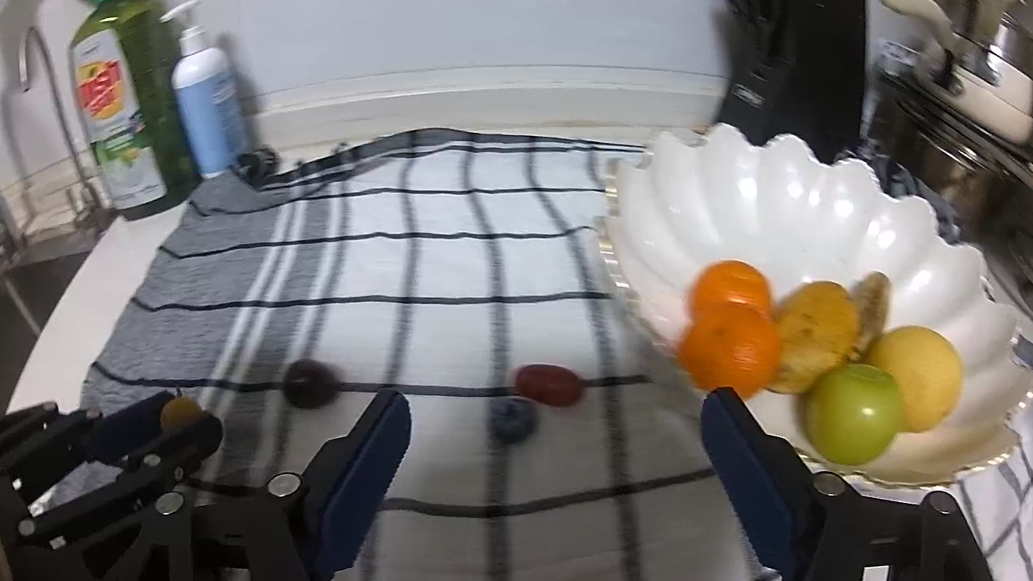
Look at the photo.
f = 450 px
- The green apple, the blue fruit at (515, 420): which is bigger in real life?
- The green apple.
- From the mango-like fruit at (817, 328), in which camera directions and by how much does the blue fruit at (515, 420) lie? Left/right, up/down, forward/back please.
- 0.148m left, then 0.036m down, then 0.007m back.
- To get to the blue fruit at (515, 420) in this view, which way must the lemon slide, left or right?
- Left.
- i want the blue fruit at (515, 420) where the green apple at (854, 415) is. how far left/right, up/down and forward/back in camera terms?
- 0.145m right, then 0.003m up, then 0.035m back.
